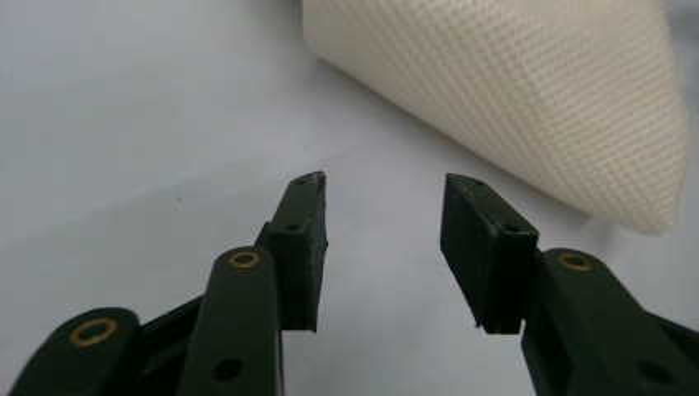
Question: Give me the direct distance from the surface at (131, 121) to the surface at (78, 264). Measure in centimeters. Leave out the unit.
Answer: 5.8

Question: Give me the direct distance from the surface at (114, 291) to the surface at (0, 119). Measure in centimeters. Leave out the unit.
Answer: 7.7

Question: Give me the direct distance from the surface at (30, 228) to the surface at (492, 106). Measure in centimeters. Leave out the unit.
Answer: 18.0

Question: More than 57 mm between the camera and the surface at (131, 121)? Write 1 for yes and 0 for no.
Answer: 1

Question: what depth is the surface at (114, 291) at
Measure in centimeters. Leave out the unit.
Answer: 12.2

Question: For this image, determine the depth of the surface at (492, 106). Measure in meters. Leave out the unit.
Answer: 0.152

